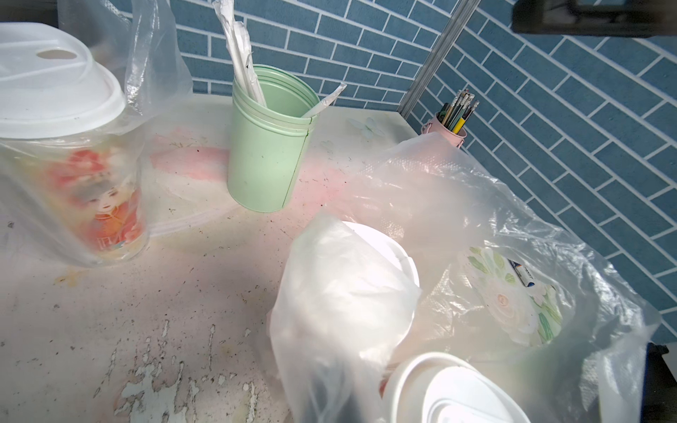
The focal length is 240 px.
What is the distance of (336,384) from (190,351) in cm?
23.4

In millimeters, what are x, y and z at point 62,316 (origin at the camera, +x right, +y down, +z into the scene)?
(-253, 78, 222)

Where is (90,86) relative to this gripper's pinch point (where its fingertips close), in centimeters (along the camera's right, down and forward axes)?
(-15.5, -13.6, 5.8)

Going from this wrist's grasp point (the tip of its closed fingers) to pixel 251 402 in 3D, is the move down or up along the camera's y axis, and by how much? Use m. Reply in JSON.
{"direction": "down", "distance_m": 0.116}

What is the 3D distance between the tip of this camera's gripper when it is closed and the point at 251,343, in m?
0.209

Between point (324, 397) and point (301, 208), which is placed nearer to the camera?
point (324, 397)

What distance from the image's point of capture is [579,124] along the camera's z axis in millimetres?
540

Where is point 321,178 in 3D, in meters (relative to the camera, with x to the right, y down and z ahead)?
(-0.020, -0.088, 0.469)

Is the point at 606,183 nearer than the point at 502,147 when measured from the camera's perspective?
Yes

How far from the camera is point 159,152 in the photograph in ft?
1.178

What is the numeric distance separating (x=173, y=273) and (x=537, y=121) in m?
0.830

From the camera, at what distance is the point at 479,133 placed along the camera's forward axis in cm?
70.2

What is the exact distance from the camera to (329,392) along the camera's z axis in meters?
0.073

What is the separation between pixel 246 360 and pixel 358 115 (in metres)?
0.636

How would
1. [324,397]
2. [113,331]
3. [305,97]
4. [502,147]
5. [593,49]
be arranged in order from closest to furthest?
1. [324,397]
2. [113,331]
3. [305,97]
4. [593,49]
5. [502,147]

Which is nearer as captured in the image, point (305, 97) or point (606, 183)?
point (305, 97)

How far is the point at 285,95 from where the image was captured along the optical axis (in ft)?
1.047

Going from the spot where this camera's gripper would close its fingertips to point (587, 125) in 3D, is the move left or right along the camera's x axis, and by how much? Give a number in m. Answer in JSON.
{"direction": "right", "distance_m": 0.575}

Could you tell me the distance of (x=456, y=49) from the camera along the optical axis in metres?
0.706

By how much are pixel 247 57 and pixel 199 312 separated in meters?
0.256

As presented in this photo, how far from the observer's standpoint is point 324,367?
0.291ft

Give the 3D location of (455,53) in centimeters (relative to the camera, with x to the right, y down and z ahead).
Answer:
(37.4, -48.8, 71.0)

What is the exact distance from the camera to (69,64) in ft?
0.500

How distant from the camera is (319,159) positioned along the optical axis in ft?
1.647

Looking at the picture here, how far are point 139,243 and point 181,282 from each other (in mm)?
61

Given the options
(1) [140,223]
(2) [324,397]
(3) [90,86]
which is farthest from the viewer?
(1) [140,223]

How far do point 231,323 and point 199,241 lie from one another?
11.0 cm
